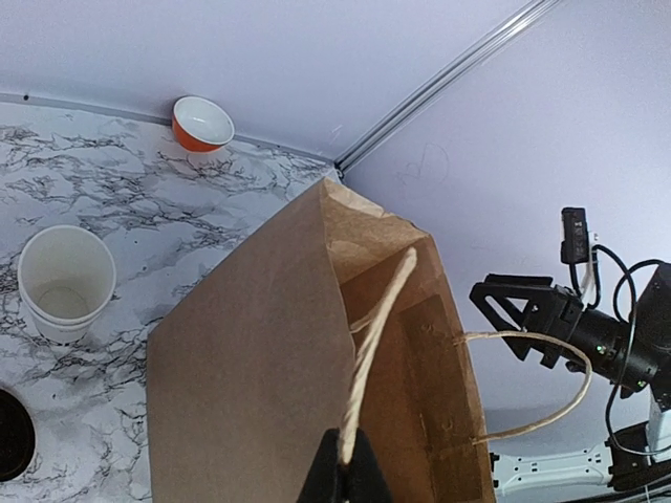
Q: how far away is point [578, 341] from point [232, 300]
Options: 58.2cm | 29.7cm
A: 29.7cm
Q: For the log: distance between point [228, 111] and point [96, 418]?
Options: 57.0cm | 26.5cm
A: 57.0cm
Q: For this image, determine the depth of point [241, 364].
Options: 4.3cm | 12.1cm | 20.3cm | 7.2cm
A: 20.3cm
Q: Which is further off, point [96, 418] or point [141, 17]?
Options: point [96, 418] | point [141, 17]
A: point [141, 17]
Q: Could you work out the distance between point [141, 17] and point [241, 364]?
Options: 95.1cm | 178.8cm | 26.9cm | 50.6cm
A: 50.6cm
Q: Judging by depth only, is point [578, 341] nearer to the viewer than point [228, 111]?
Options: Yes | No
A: Yes
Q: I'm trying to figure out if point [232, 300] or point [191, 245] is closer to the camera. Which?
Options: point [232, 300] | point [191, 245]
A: point [232, 300]
